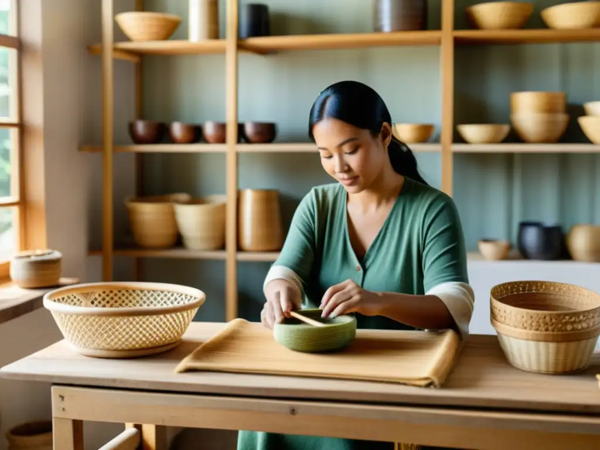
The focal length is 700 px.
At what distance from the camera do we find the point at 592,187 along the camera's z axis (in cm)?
339

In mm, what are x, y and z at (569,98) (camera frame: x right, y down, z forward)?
(1304, -610, 3369)

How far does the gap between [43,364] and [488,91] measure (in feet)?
8.47

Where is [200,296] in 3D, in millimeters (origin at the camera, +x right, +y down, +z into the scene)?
(-245, 177, 1718)

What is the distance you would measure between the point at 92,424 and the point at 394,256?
6.15 ft

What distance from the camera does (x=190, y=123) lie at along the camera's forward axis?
369 centimetres

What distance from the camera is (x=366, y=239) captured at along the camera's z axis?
6.70 feet

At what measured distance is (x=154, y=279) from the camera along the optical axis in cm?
384

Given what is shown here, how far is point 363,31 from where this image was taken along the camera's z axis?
3518mm

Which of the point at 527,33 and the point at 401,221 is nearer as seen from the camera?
the point at 401,221

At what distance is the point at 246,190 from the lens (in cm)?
334

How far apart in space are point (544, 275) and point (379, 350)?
5.63ft

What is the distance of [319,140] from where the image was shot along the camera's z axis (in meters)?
1.90

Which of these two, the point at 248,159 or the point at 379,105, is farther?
the point at 248,159

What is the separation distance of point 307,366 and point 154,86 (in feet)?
8.49

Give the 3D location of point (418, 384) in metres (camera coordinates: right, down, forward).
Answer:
(0.24, 0.32, 1.41)

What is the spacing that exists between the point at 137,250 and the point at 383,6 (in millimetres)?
1619

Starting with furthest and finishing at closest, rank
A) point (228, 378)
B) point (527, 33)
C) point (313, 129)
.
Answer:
point (527, 33) → point (313, 129) → point (228, 378)

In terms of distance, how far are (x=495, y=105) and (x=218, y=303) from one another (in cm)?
175

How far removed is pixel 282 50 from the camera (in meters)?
3.56

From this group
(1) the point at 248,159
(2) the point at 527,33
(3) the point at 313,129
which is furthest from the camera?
(1) the point at 248,159

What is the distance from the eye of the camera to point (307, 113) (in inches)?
142

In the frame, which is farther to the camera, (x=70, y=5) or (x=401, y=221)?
(x=70, y=5)
